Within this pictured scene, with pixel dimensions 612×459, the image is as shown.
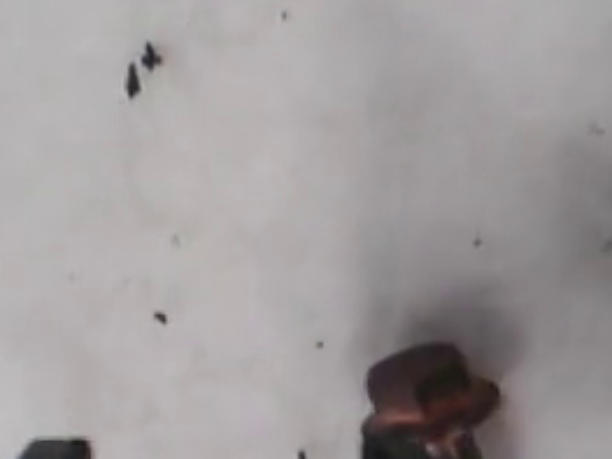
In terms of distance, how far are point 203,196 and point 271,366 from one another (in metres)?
0.03

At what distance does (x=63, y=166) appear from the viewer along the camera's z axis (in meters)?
0.19

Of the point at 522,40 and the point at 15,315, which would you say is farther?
the point at 15,315

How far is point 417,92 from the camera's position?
0.564 ft

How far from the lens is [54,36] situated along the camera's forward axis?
19.0 cm

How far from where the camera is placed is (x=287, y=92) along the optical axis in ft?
0.58

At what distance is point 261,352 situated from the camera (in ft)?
0.62

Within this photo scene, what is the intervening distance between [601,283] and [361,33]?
5.0cm

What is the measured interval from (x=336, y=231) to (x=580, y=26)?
0.154ft

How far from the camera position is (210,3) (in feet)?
0.59

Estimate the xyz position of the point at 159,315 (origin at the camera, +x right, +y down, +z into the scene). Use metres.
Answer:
(-0.025, 0.015, 0.194)

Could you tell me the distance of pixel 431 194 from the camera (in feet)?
0.57

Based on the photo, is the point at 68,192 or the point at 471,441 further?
the point at 68,192

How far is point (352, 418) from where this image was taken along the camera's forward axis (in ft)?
0.61

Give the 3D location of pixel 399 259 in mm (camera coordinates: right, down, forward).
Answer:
(14, 5, 178)

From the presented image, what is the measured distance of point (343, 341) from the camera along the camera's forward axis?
7.22 inches

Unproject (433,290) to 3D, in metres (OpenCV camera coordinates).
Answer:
(0.019, 0.009, 0.177)

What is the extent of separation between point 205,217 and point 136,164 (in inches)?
0.59

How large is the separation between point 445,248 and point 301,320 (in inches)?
1.05

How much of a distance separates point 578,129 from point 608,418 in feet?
0.14
